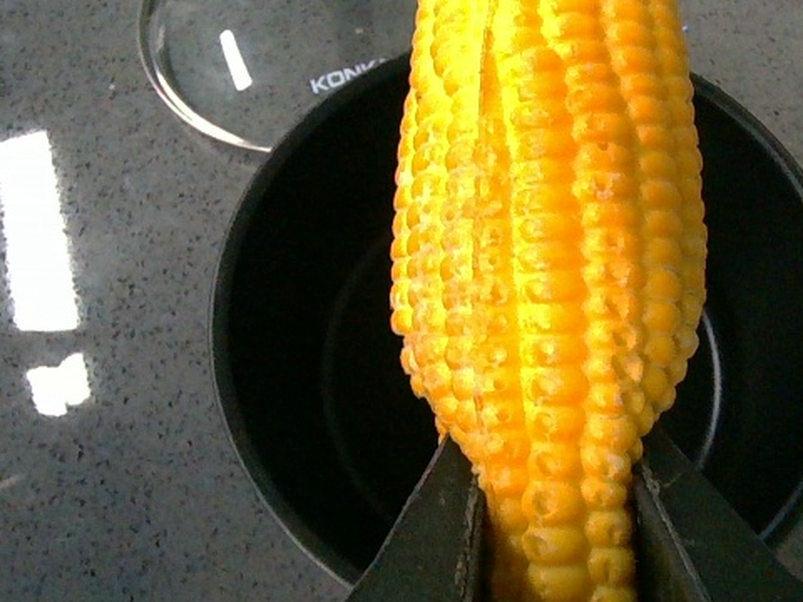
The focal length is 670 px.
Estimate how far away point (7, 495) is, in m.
0.23
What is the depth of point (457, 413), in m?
0.08
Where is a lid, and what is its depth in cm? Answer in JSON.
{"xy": [243, 56], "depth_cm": 31.3}
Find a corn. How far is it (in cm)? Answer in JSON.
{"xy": [547, 295], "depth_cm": 8.1}
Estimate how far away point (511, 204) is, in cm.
8.6
